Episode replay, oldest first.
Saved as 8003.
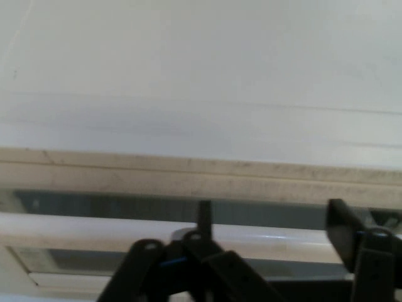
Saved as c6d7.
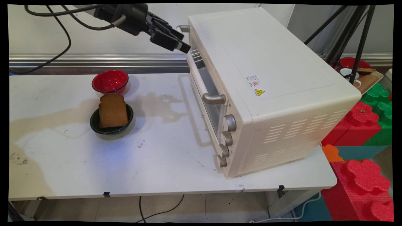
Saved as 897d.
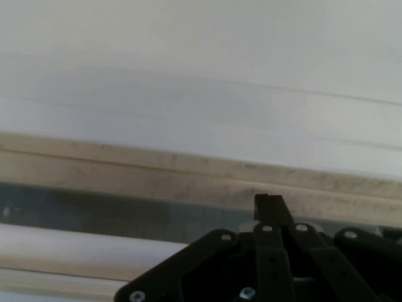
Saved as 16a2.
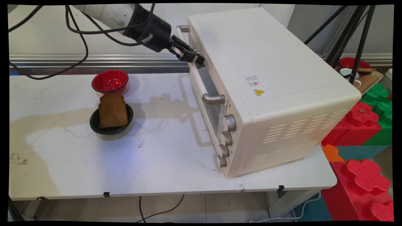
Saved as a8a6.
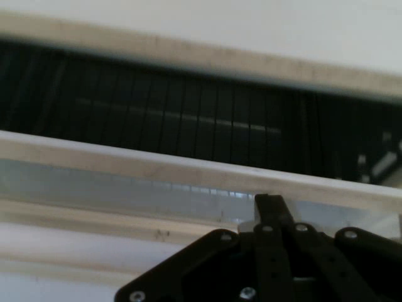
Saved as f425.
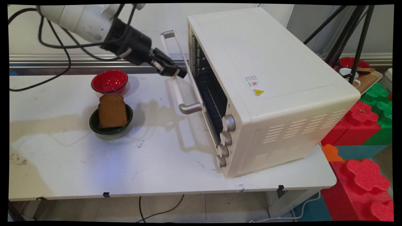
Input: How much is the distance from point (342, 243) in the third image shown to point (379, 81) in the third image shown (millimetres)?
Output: 155
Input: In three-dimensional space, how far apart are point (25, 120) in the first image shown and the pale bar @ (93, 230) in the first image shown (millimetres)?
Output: 97
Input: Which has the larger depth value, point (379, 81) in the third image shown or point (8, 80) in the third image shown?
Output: point (379, 81) in the third image shown
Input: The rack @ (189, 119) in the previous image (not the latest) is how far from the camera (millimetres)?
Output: 513
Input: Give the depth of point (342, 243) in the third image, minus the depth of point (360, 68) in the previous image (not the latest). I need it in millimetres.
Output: -86
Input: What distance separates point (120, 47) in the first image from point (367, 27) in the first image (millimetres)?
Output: 243
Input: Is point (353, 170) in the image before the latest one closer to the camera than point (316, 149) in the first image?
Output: no
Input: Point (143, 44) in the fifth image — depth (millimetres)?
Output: 210
